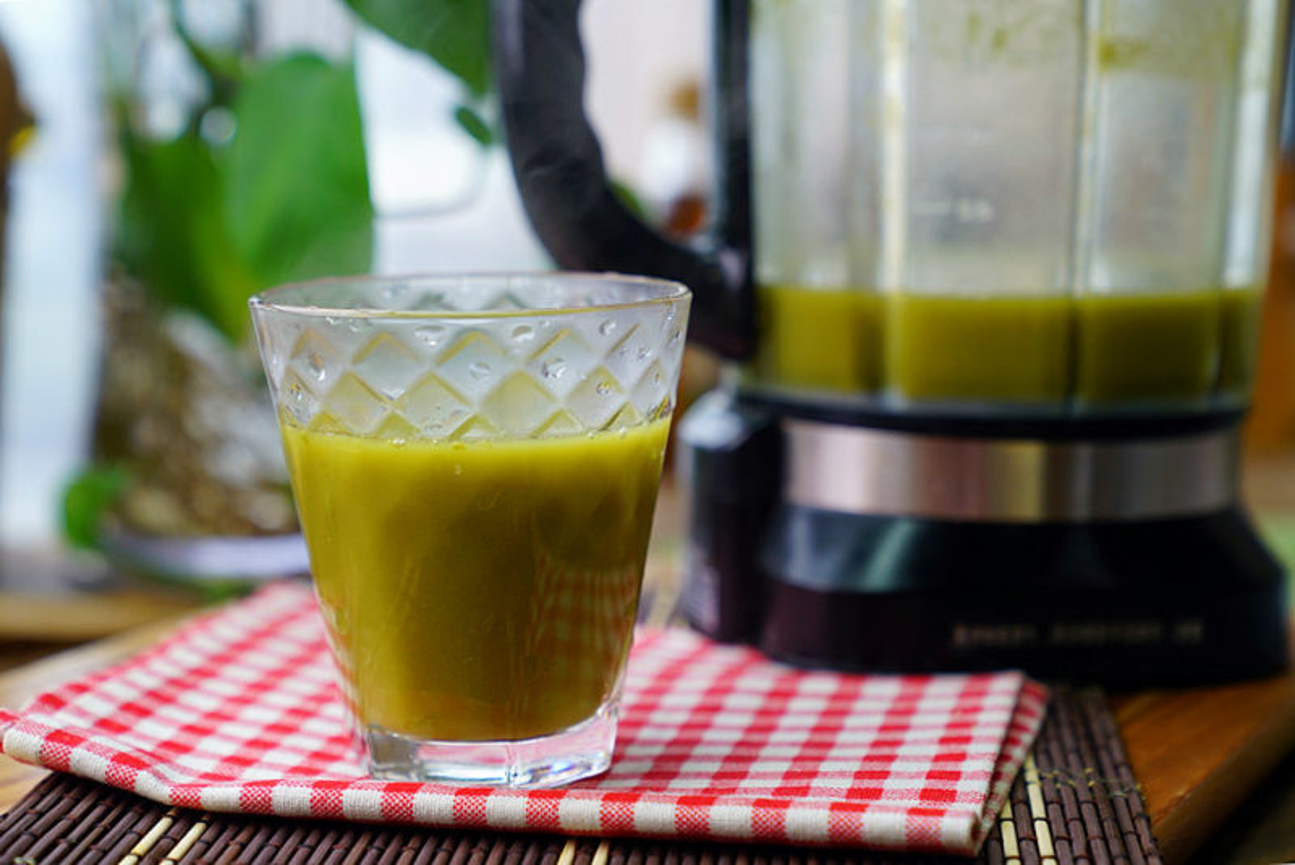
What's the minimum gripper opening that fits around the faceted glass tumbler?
roughly 0.080 m

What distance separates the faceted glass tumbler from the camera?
About 0.478 m.

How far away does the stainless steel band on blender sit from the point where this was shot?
Somewhere near 0.566 m.

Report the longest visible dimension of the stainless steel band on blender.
It's about 0.117 m long.

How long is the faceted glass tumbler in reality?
0.112 m.

